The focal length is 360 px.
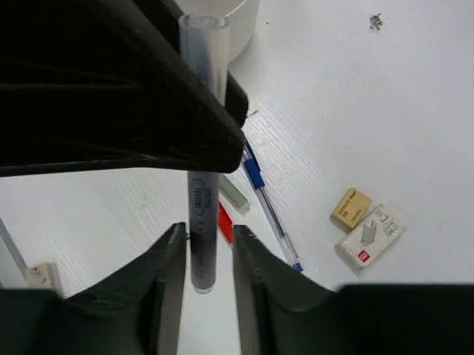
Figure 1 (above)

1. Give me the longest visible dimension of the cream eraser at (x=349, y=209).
I'd guess 3.6 cm.
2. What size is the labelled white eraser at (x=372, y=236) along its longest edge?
That's around 5.7 cm.
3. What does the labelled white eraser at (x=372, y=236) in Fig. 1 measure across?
Approximately 3.0 cm.
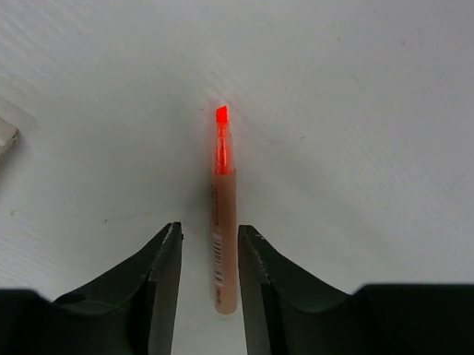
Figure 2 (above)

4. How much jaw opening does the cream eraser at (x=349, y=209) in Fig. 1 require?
About 2.3 cm, judging by the image.
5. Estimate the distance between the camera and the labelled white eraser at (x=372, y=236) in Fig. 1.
31.3 cm.
